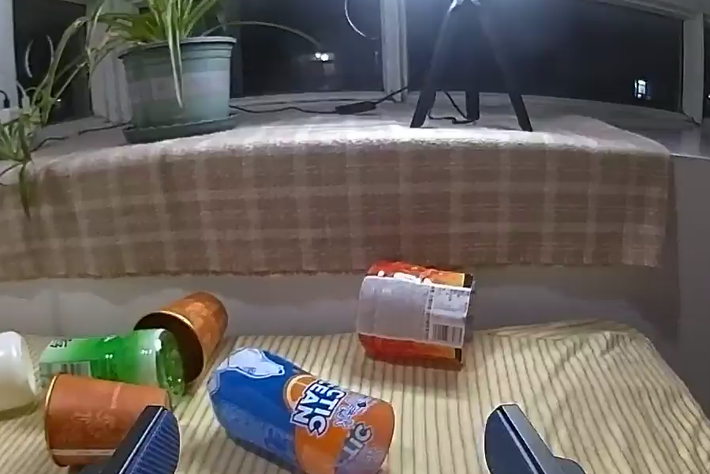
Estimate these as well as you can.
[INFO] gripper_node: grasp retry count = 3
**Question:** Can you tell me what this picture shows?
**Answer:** Several cups and containers lie on a striped cloth in front of a window ledge that holds a potted plant and the black legs of a stand, with gripper fingers at the bottom edge and darkness outside.

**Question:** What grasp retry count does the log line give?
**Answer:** The log line gives a grasp retry count of 3.

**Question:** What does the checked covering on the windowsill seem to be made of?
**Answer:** Woven fabric

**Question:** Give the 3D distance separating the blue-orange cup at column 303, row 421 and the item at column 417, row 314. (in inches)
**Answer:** Around 6.0 inches.

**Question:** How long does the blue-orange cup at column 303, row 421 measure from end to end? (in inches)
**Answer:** About 5.1 inches, I think.

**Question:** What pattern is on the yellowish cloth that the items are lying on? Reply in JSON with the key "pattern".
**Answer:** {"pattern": "stripes"}

